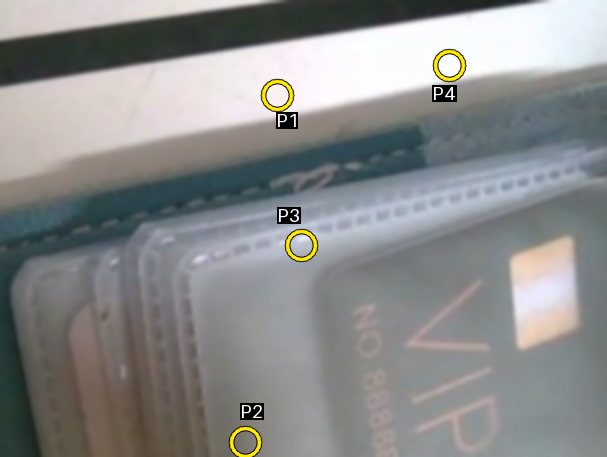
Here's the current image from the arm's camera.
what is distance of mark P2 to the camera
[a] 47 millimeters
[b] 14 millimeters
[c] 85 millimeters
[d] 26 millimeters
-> [c]
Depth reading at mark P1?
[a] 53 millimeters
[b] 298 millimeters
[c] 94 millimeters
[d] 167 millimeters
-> [c]
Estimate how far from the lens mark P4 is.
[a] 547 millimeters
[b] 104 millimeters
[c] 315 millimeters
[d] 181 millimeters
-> [b]
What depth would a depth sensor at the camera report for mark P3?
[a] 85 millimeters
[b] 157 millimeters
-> [a]
